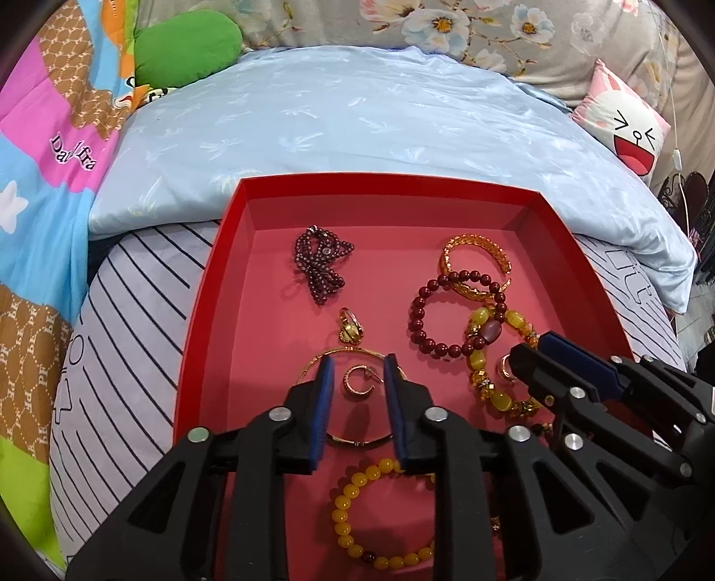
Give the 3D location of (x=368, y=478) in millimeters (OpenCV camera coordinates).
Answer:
(5, 90, 109)

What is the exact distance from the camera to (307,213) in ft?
0.628

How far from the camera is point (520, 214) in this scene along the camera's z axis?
0.204 m

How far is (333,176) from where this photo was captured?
170mm

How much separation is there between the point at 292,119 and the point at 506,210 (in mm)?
237

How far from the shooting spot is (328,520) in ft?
0.320

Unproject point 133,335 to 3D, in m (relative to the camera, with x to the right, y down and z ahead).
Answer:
(-0.156, 0.032, 0.143)

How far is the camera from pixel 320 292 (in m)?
0.168

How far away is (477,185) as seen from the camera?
18.1 centimetres

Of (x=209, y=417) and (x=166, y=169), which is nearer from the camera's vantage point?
(x=209, y=417)

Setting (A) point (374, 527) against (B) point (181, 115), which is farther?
(B) point (181, 115)

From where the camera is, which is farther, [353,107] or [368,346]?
[353,107]

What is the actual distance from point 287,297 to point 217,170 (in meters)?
0.124

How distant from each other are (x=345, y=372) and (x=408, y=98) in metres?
0.385

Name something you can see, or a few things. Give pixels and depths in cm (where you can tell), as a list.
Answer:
- gold ring (351, 329)
- striped lilac sheet (134, 340): 14.1 cm
- pink cartoon pillow (626, 121)
- red tray (210, 286): 12.3 cm
- small gold hoop earring (355, 381)
- dark bead necklace (320, 264)

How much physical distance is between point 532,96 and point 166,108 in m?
1.040

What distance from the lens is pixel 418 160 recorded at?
0.218 metres

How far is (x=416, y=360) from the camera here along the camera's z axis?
0.492 feet
